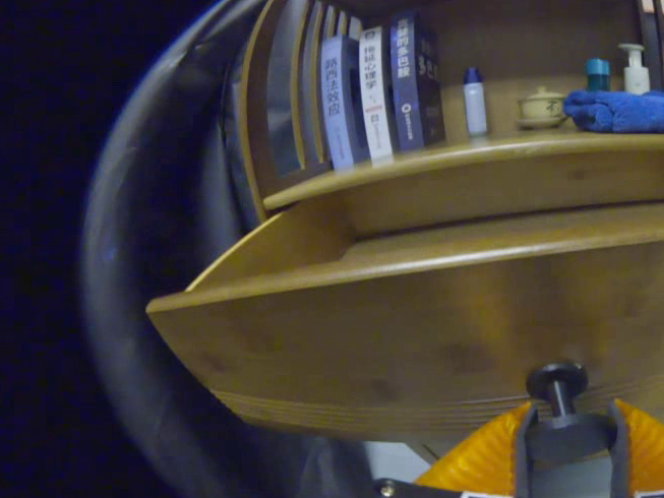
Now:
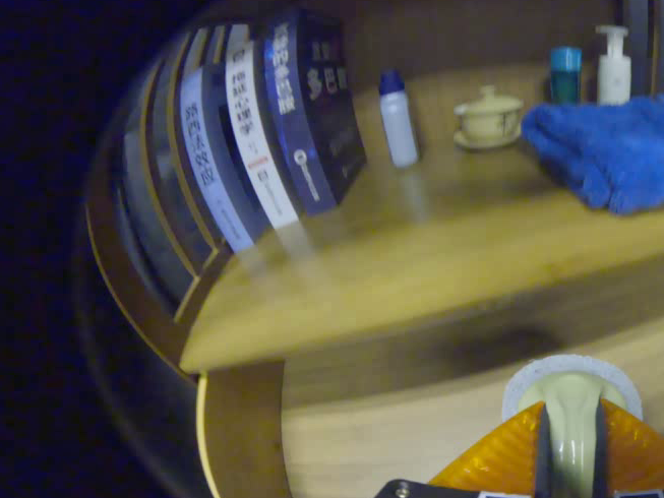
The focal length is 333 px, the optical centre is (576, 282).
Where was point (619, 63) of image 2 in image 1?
[639, 71]
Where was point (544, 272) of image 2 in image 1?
[559, 143]
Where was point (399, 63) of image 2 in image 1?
[478, 65]
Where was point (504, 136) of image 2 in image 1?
[552, 117]
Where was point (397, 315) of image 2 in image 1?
[456, 155]
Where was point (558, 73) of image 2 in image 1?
[593, 76]
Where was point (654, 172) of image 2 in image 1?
[642, 105]
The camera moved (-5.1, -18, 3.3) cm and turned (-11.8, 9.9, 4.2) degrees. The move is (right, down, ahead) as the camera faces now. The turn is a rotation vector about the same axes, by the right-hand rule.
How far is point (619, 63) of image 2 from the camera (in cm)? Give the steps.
Same point in image 1: (639, 71)
Lens distortion: too large to triangulate
Depth by eye ≈ 33.0 cm
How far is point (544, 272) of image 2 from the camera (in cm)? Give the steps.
Same point in image 1: (559, 143)
Lens distortion: too large to triangulate
Depth by eye ≈ 19.1 cm
